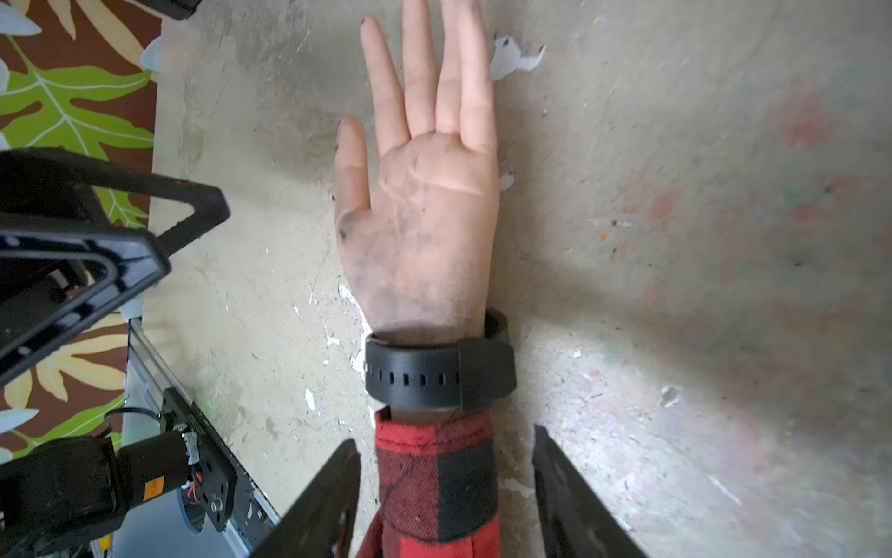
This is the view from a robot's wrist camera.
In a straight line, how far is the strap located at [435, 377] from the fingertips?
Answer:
About 1.1 inches.
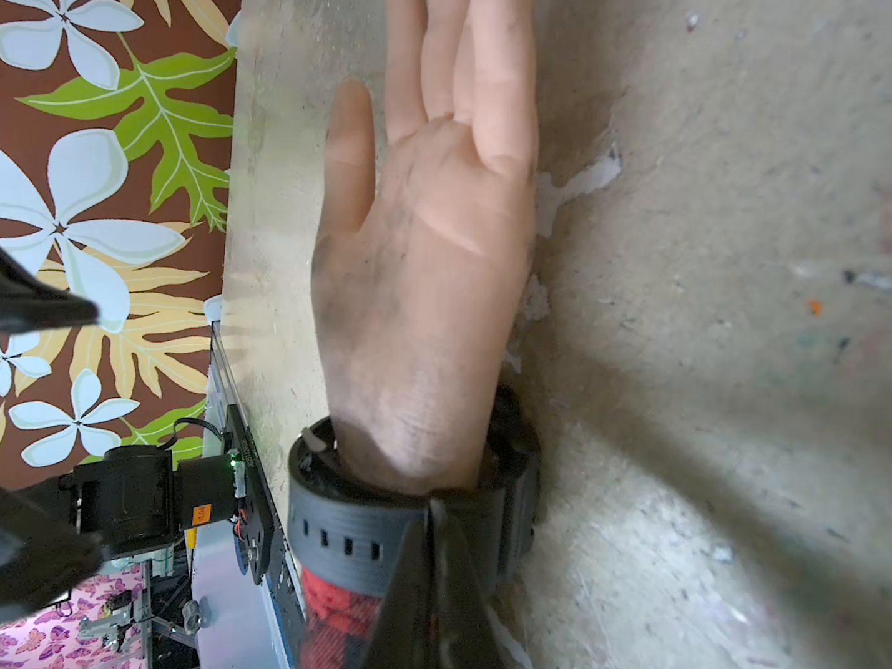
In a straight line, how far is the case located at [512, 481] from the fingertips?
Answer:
About 1.1 inches.
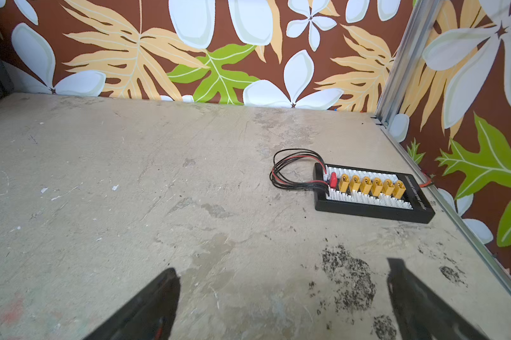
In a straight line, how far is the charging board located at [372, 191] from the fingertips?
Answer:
About 8.3 inches.
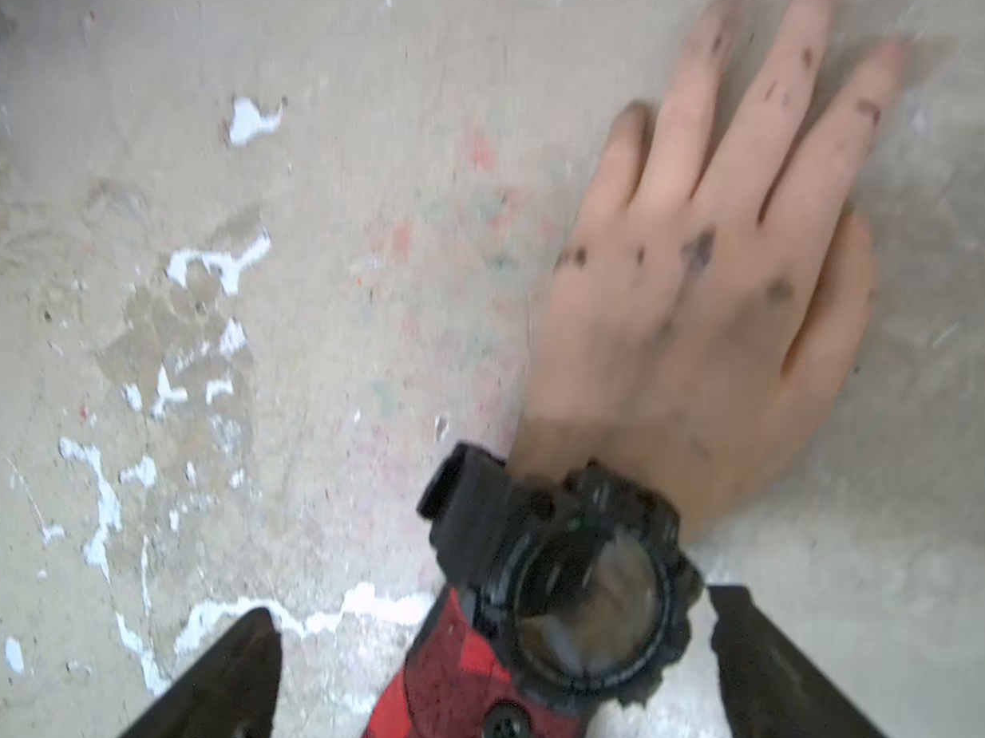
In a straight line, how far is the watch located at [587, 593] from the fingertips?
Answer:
About 1.6 inches.
